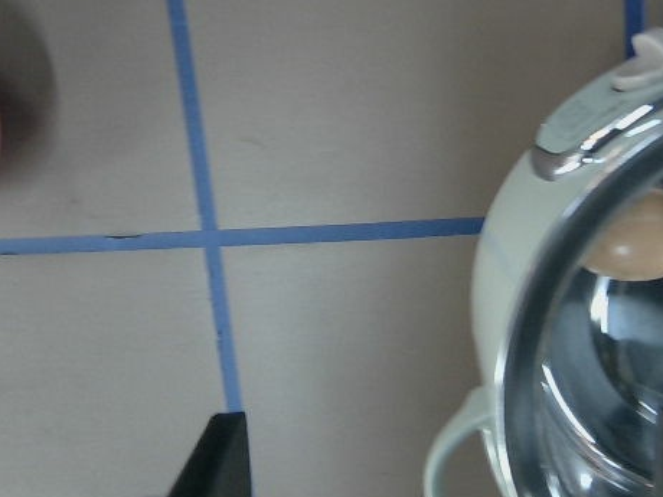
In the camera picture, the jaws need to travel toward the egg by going up.
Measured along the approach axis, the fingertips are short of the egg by 12.6cm.
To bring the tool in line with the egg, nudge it right.
